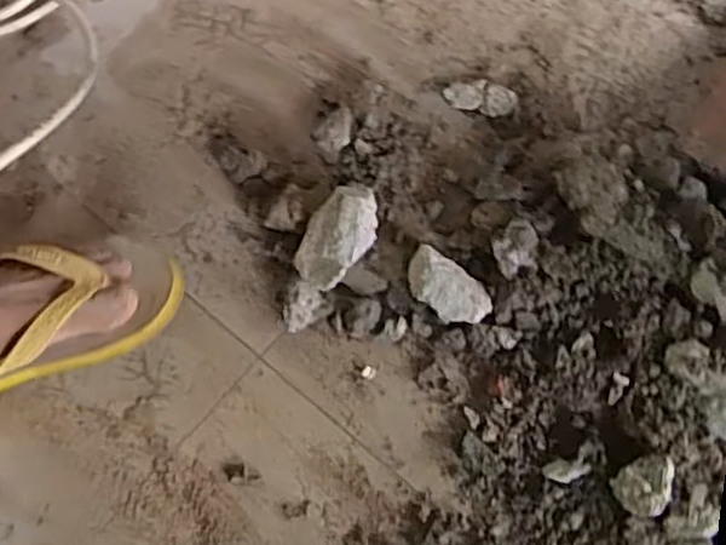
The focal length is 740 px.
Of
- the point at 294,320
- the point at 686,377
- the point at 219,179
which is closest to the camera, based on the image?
the point at 686,377

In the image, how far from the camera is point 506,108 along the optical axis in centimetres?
62.2

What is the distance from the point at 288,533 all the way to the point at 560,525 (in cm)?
18.4

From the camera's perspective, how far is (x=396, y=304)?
560 millimetres

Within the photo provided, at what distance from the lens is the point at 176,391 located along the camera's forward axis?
552 millimetres

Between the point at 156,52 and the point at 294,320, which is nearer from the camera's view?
the point at 294,320

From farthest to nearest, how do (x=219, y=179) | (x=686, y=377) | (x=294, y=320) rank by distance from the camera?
(x=219, y=179), (x=294, y=320), (x=686, y=377)

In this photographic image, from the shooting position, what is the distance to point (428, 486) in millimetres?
514

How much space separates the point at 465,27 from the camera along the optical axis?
2.205ft

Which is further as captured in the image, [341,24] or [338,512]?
[341,24]

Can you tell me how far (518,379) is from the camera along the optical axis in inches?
20.86

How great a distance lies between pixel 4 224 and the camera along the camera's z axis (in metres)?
0.620

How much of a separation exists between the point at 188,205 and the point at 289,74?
153 mm

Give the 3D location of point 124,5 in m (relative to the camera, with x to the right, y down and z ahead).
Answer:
(-0.229, -0.256, 0.709)

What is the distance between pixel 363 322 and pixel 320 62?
0.256 meters

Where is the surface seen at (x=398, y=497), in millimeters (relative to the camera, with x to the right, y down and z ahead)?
(25, 155, 512)

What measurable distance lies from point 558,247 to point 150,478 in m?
0.339

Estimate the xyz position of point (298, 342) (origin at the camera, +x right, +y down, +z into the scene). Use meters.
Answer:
(-0.049, 0.053, 0.561)

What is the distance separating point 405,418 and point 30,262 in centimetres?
29.3

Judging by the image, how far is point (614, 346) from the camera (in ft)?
1.696

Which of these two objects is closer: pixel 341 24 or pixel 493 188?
pixel 493 188

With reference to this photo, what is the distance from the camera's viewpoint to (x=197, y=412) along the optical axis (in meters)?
0.545

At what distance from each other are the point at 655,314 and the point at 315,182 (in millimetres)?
283
